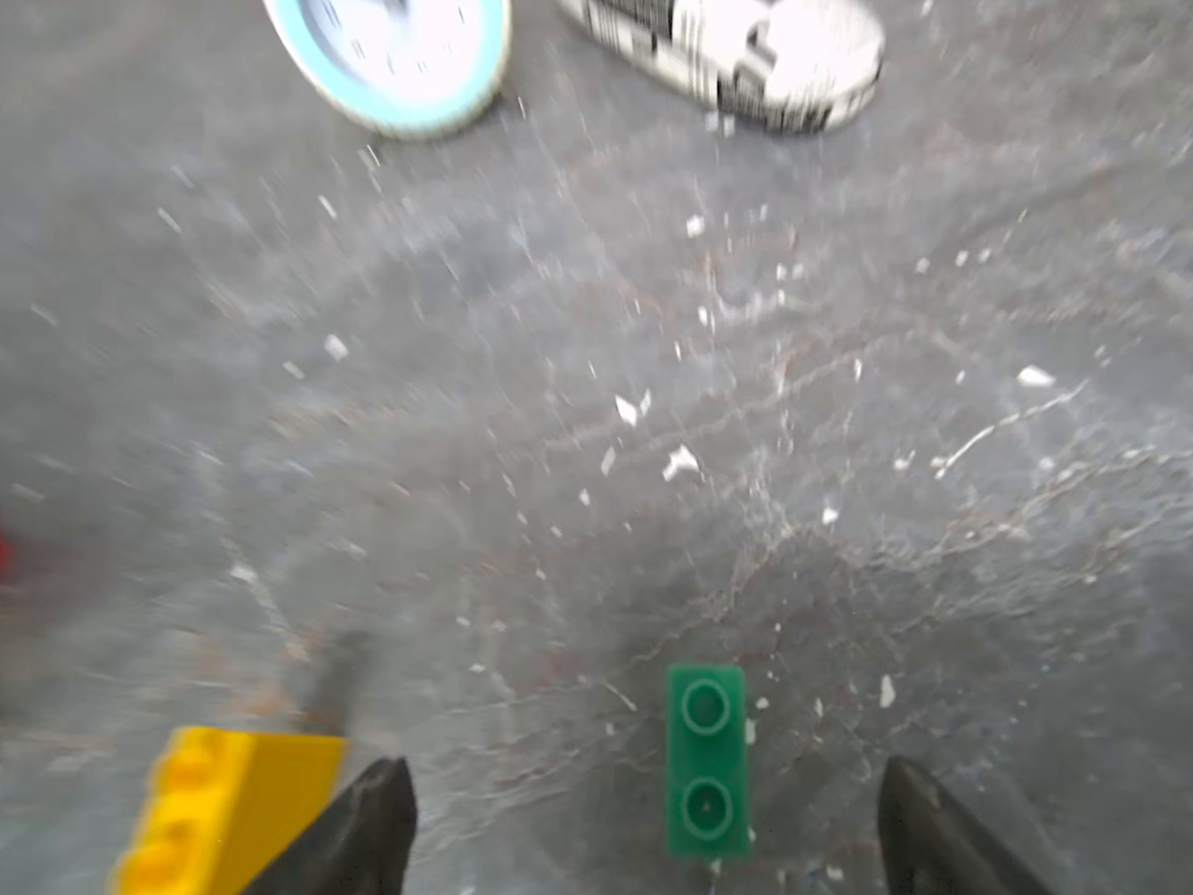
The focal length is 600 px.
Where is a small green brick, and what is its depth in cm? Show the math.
Position in the image: (707, 761)
Edges: (666, 763), (748, 762)
Span in the image = √((748 − 666)² + (763 − 762)²) = 82 px
Physical span ≈ 1.6 cm
Depth = focal length × physical span / span in the image = 600 × 1.6 / 82 = 11.7 cm
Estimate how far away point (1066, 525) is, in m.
0.16
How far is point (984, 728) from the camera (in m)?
0.15
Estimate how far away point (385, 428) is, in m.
0.20
